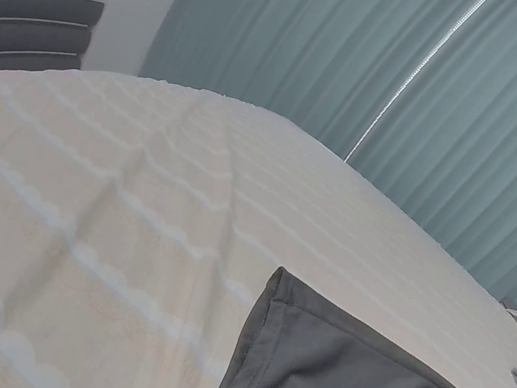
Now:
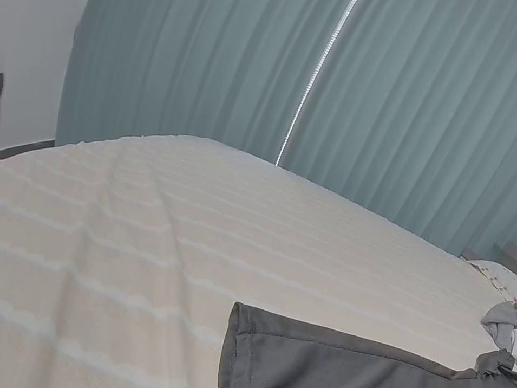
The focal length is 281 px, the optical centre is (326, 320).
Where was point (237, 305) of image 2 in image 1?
[281, 271]
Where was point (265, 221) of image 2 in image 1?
[326, 205]
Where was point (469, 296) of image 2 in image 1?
[504, 342]
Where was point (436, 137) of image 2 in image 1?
[508, 177]
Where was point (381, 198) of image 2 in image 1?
[439, 223]
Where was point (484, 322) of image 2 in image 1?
[516, 372]
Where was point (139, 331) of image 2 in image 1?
[167, 262]
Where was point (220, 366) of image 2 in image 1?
[244, 326]
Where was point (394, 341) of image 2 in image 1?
[430, 362]
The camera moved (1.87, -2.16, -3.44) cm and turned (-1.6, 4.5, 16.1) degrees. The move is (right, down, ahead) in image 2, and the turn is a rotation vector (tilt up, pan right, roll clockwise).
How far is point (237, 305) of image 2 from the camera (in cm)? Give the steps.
Match in image 1: (281, 271)
Lens distortion: small
With the camera's turn undone = (281, 271) rotated by (1.6, -4.5, -16.1) degrees = (245, 280)
Disparity in y = 280 - 305 = -25 px
Pixels from centre = 280 - 320 = -40 px
Depth = (focal length * move down - pixels from centre * move ahead) / disparity = (281 * (-2.16) - (-40) * (-3.44)) / (-25) = (-606.96 - 137.6) / (-25) = -744.56 / (-25) = 29.8 cm
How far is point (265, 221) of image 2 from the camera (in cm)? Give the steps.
Match in image 1: (326, 205)
Lens distortion: too large to triangulate
Depth ≈ 54.1 cm
